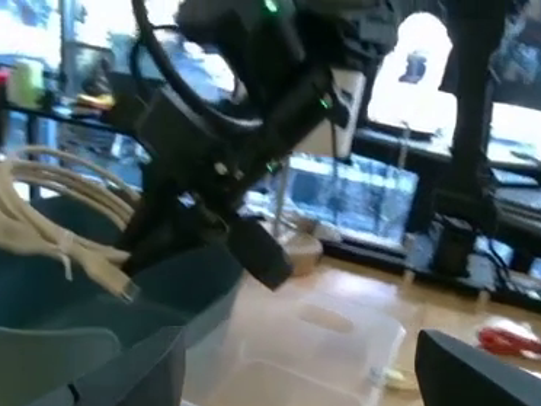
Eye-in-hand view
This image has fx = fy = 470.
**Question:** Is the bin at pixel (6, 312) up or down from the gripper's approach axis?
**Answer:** down

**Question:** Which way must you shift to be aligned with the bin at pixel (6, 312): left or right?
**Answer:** left

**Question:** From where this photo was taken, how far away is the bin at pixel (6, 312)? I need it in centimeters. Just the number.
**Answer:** 40.0

